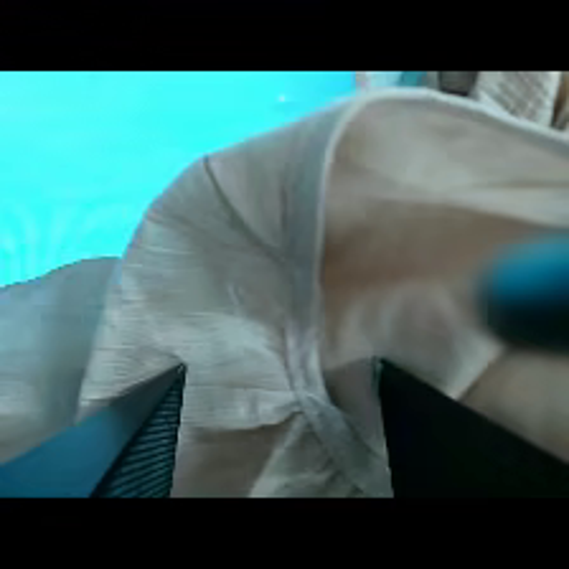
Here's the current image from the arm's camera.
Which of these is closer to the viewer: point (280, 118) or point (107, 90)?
point (107, 90)
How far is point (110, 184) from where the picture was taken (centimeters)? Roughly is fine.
20 centimeters
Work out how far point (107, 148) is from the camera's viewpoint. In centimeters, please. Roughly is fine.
20 centimeters
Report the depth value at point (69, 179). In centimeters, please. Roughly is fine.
20 centimeters
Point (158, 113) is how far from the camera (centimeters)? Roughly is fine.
21 centimeters
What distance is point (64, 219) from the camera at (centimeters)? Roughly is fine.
20 centimeters
